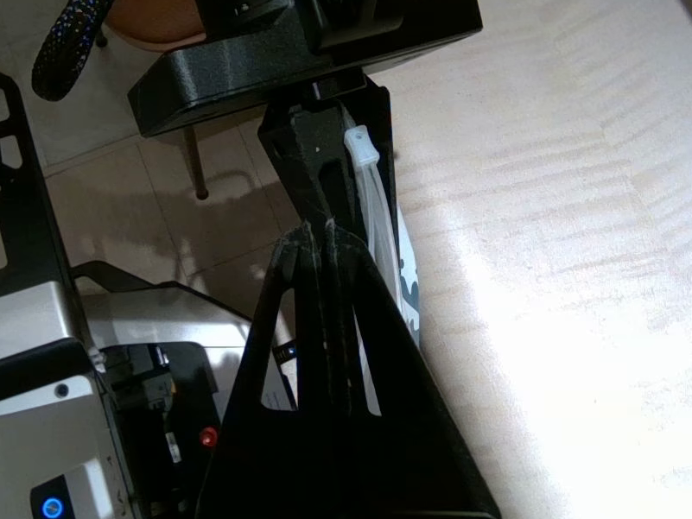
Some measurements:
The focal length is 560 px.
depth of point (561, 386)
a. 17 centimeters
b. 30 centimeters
b
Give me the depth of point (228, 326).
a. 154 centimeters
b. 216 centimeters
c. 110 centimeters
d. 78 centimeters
d
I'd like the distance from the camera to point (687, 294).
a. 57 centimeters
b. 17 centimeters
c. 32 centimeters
c
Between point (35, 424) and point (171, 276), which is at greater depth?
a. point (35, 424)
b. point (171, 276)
b
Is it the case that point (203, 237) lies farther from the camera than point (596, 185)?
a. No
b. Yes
b
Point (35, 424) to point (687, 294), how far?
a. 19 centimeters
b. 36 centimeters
b
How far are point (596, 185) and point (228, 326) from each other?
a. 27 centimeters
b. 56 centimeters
b
